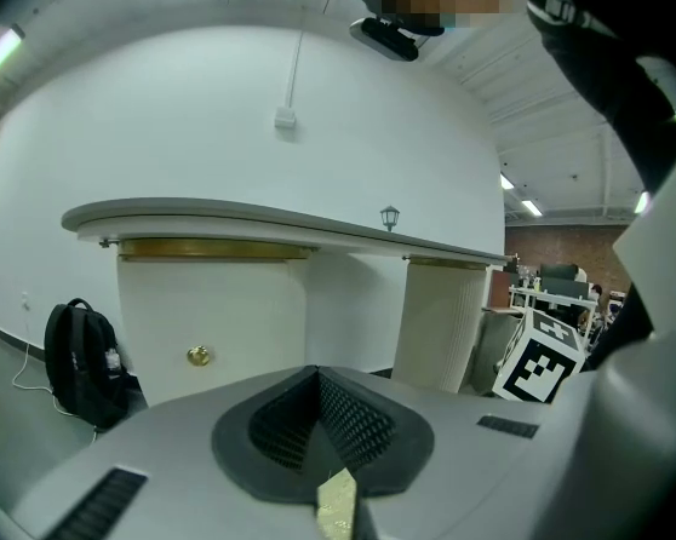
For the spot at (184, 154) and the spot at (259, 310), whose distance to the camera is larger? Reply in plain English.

Measured from the camera, the farther of the spot at (184, 154) and the spot at (259, 310) is the spot at (184, 154).

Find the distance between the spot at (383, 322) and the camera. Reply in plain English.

The z-distance from the camera to the spot at (383, 322) is 93.3 cm.

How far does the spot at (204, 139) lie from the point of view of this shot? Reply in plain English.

From the lens, the spot at (204, 139) is about 55.9 cm away.

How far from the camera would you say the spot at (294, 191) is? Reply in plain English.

The camera sees the spot at (294, 191) at a depth of 72.4 cm.

